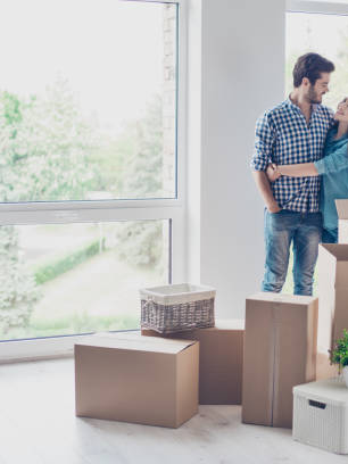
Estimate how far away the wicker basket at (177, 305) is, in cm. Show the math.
Endpoints: (140, 308), (214, 308)
Real size ≈ 31.0 cm
Apparent size = 214 − 140 = 74 px
Focal length ≈ 790 px
Distance from the camera = focal length × real size ÷ apparent size = 790 × 31.0 ÷ 74 = 330.9 cm
